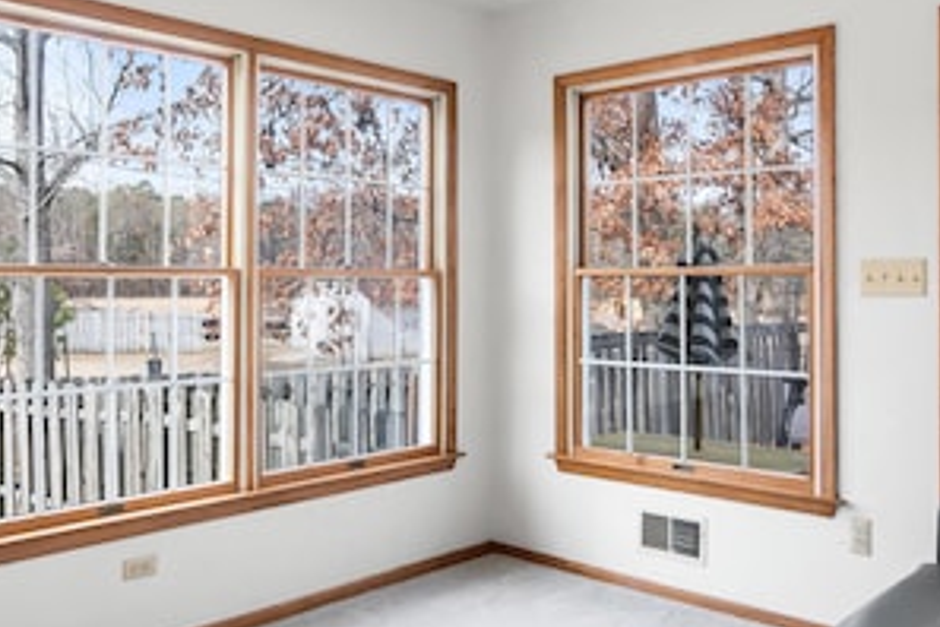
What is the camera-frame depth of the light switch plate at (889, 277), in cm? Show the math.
Edge pixels: (859, 277), (928, 278)
Physical size across the line of sight: about 24.4 cm
Apparent size = sqrt((928 - 859)^2 + (278 - 277)^2) = 69 px
Focal length: about 950 px
Distance from the camera = focal length * physical size / apparent size = 950 * 24.4 / 69 = 335.9 cm
